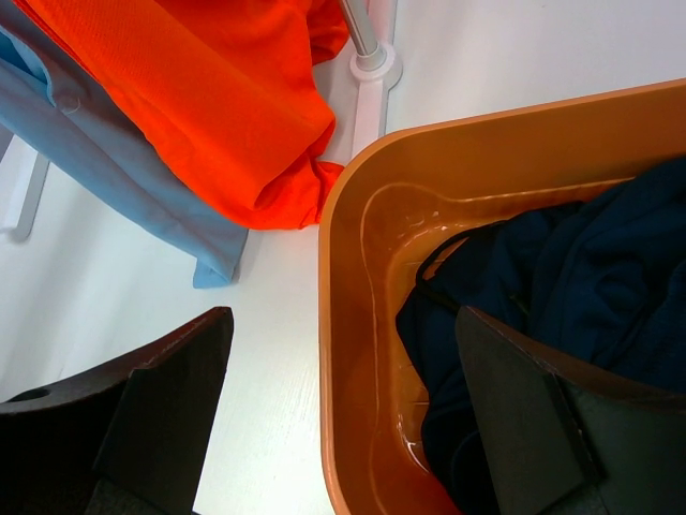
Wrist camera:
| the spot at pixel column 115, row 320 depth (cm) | 51.0 |
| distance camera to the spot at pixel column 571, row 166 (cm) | 31.9 |
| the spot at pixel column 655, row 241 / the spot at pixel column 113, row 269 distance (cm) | 56.8 |
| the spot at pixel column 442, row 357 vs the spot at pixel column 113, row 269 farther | spot at pixel column 113, row 269 |
